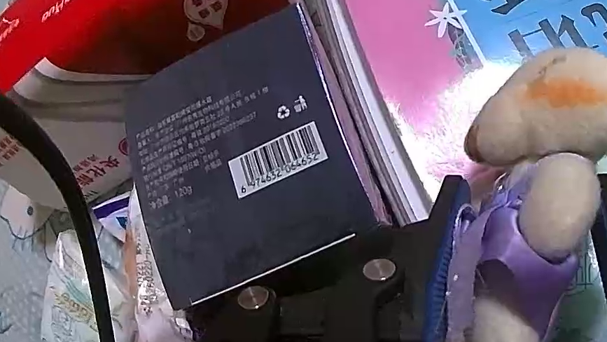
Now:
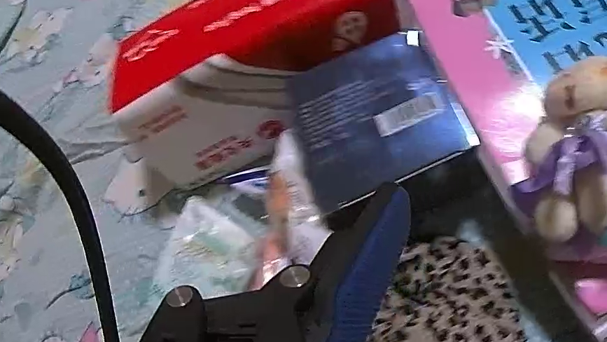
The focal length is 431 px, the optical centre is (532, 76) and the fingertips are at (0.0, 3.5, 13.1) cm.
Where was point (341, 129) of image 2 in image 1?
[185, 178]
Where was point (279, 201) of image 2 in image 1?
[132, 268]
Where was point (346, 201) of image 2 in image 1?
[197, 296]
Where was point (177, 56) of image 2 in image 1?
[14, 59]
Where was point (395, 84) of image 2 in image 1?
[259, 106]
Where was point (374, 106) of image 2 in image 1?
[229, 142]
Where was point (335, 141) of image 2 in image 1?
[177, 198]
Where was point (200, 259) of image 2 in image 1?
[75, 317]
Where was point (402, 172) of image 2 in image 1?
[266, 262]
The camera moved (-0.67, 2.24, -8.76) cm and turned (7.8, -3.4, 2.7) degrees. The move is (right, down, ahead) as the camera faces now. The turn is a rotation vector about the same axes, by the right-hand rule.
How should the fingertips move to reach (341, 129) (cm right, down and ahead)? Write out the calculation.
Match in image 1: (185, 178)
Lens distortion: too large to triangulate
Depth: about 17.8 cm
Right of the camera: about -8.6 cm
Down from the camera: about 2.3 cm
Offset = (right, down, depth) - fingertips = (-8.6, 2.3, 17.8) - (0.0, 3.5, 13.1) = (-8.6, -1.2, 4.7) cm
Between the fingers? no
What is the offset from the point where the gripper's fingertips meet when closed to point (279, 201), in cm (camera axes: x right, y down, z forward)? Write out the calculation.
Match in image 1: (132, 268)
Lens distortion: too large to triangulate
Depth: about 16.5 cm
Right of the camera: about -11.5 cm
Down from the camera: about 5.6 cm
Offset = (right, down, depth) - fingertips = (-11.5, 5.6, 16.5) - (0.0, 3.5, 13.1) = (-11.5, 2.1, 3.4) cm
Between the fingers? no
